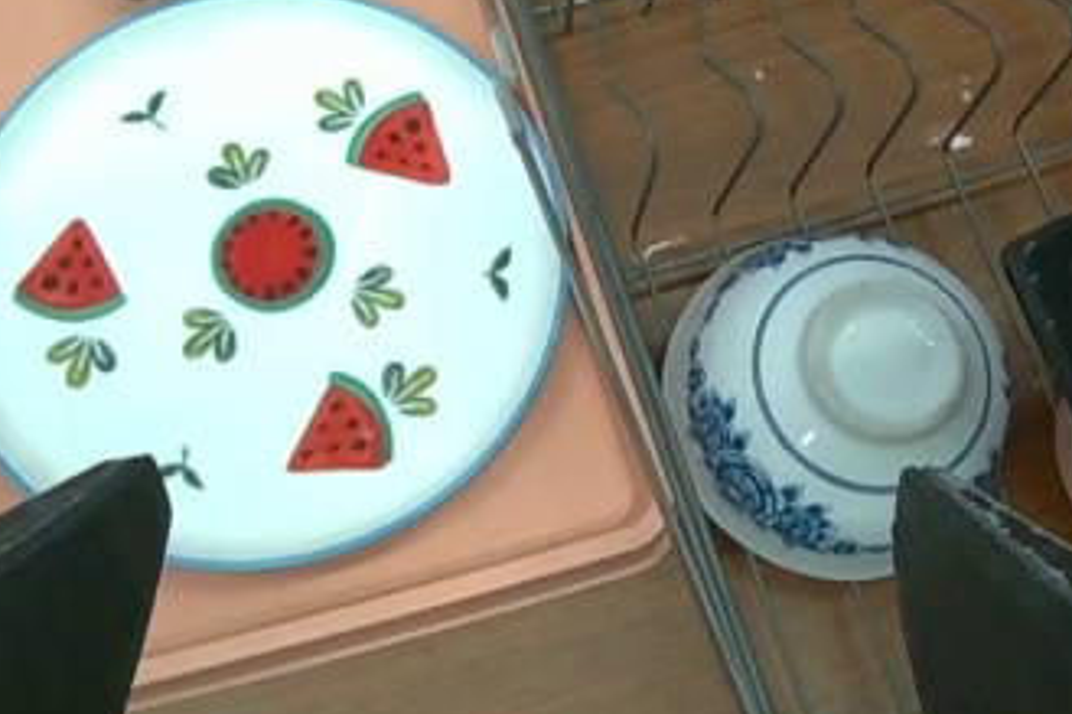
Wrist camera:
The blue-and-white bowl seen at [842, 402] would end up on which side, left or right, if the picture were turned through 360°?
Right
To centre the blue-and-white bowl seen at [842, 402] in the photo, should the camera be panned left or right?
Right
